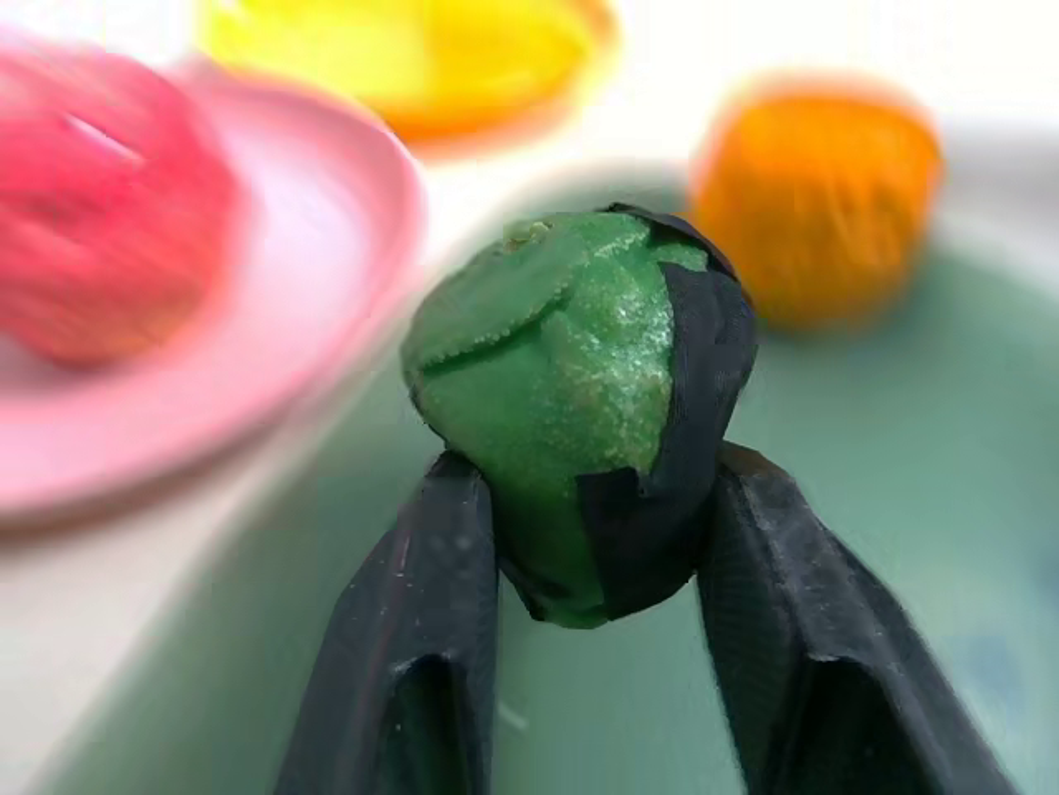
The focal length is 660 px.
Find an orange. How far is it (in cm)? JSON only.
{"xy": [814, 183], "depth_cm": 16.1}
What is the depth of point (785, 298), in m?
0.18
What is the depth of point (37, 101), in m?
0.15
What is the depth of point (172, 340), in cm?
18.2
